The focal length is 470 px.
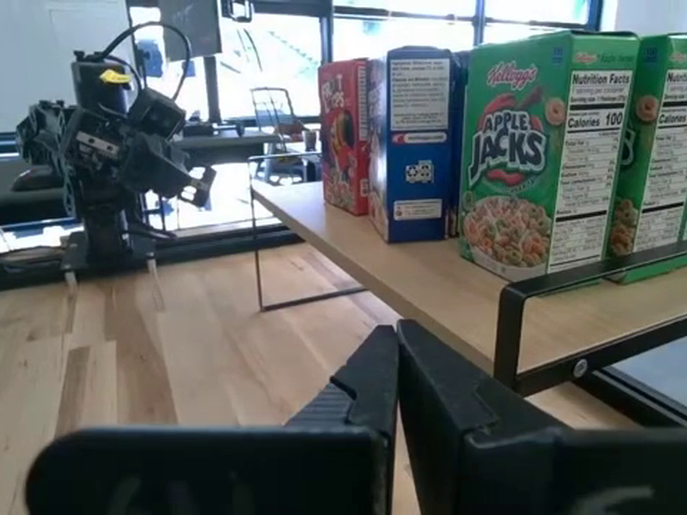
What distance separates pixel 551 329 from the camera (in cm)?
19.9

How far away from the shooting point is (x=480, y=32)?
14.677 feet

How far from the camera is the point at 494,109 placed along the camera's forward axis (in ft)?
0.785

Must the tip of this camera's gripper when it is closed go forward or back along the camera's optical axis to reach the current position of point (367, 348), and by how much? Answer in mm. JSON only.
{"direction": "back", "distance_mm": 21}

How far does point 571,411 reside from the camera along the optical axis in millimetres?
369

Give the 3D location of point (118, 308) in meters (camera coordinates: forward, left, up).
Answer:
(0.579, 0.278, -0.063)

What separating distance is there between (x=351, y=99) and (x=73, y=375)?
35.9 cm

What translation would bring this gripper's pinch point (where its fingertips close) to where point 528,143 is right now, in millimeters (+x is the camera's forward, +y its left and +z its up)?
(110, -75, 72)

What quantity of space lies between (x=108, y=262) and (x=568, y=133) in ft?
2.125

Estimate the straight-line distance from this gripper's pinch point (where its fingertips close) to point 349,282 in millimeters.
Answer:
526

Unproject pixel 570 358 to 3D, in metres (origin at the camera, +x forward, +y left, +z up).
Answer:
(0.181, -0.089, -0.040)

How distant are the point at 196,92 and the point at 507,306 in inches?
59.67

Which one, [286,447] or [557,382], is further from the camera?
[557,382]

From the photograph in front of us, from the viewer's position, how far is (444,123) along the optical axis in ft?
0.959

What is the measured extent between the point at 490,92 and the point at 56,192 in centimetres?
96.4

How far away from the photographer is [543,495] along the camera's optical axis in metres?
0.039

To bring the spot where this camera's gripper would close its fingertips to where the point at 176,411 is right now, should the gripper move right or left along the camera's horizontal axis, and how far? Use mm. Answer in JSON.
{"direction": "left", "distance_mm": 150}

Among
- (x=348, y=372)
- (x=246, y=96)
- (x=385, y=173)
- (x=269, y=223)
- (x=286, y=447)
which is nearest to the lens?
(x=286, y=447)

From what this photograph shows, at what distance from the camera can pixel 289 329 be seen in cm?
51.5

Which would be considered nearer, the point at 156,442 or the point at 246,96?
the point at 156,442

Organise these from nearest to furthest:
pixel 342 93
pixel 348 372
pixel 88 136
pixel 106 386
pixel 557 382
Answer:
pixel 348 372 → pixel 557 382 → pixel 342 93 → pixel 106 386 → pixel 88 136

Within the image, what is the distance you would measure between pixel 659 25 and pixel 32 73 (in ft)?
15.534

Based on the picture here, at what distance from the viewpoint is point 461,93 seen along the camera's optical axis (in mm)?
290

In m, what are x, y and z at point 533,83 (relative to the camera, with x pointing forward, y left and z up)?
(0.211, -0.087, 0.080)

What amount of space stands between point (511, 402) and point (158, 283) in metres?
0.644

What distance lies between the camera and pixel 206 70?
146.6cm
